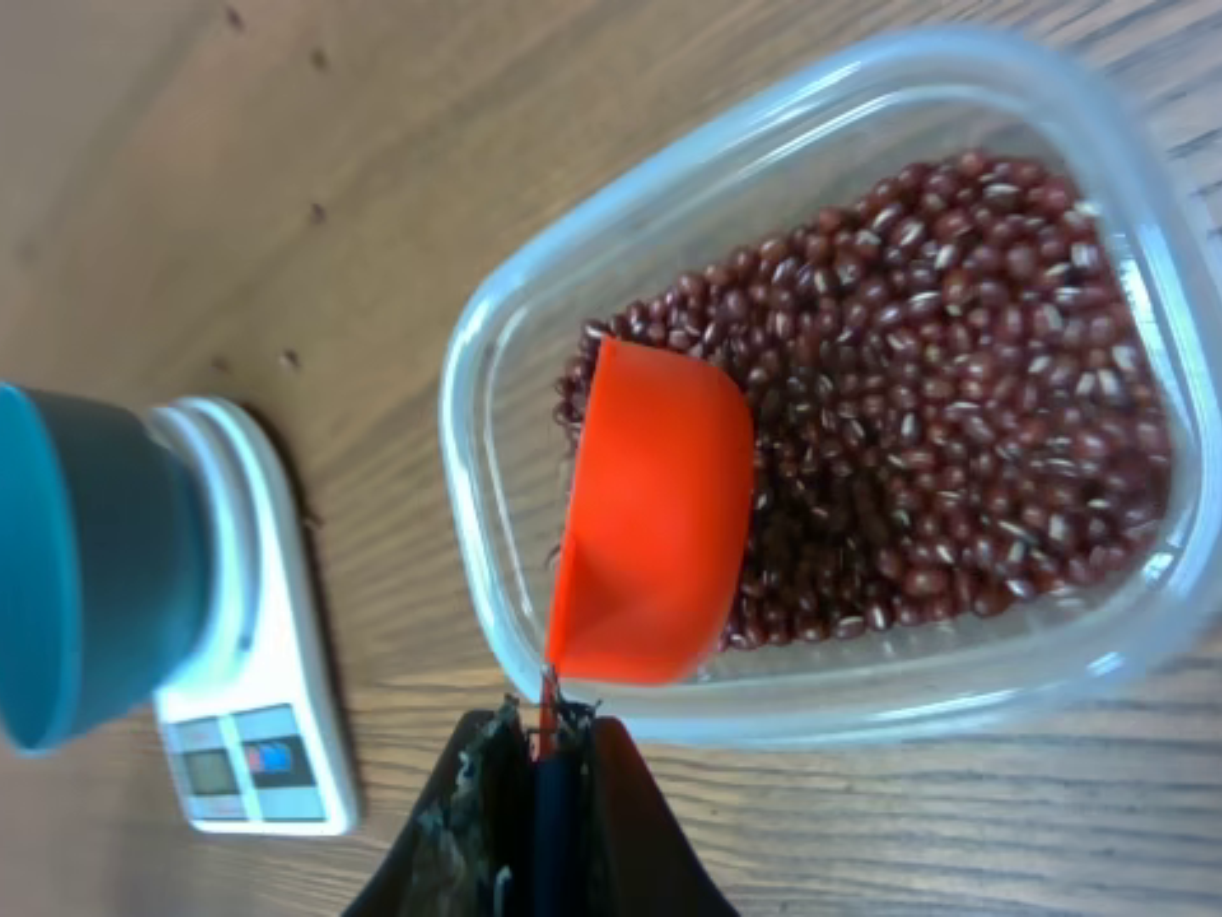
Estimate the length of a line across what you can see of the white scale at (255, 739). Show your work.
Physical size: about 21.5 cm
Edge pixels: (180, 400), (274, 833)
Size in pixels = sqrt((274 - 180)^2 + (833 - 400)^2) = 443 px
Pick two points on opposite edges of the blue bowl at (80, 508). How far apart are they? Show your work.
Physical size: about 13.8 cm
Edge pixels: (73, 398), (95, 723)
Size in pixels = sqrt((95 - 73)^2 + (723 - 398)^2) = 326 px
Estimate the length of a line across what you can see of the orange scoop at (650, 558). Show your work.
Physical size: about 5.7 cm
Edge pixels: (630, 681), (684, 357)
Size in pixels = sqrt((684 - 630)^2 + (681 - 357)^2) = 328 px
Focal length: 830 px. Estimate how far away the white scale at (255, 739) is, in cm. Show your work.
Depth = focal length * physical size / size in pixels = 830 * 21.5 / 443 = 40.3 cm
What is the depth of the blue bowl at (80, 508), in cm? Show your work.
Depth = focal length * physical size / size in pixels = 830 * 13.8 / 326 = 35.1 cm
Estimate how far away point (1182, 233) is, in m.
0.115
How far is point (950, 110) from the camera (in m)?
0.146
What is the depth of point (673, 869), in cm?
6.0
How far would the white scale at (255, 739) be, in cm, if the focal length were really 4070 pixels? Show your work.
Depth = focal length * physical size / size in pixels = 4070 * 21.5 / 443 = 197.5 cm
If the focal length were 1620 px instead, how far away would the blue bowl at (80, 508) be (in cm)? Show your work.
Depth = focal length * physical size / size in pixels = 1620 * 13.8 / 326 = 68.6 cm
